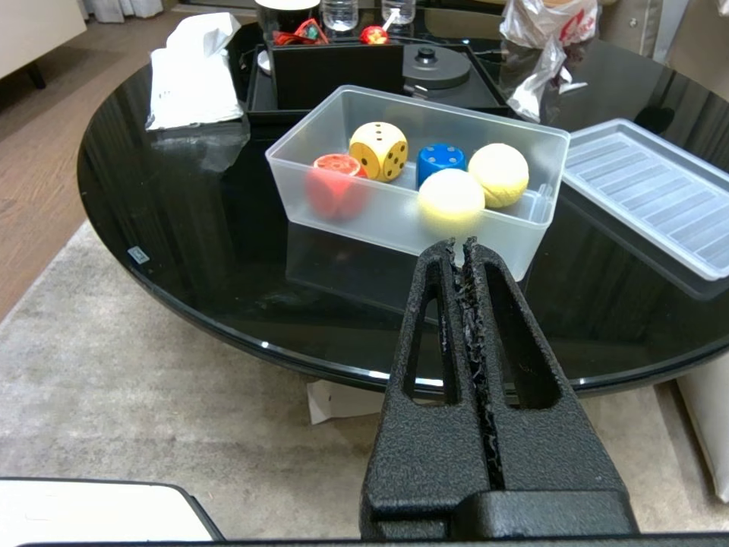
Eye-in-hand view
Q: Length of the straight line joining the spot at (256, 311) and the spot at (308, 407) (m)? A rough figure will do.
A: Approx. 0.44 meters.
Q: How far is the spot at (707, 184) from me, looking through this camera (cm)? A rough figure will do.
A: Approx. 55 centimeters.
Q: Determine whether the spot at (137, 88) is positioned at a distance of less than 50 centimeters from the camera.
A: No.
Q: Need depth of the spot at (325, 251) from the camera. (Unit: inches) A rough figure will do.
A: Approx. 18 inches.
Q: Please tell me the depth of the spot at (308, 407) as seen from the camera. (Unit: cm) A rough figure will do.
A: Approx. 81 centimeters.
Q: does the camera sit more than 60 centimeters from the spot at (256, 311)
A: No.
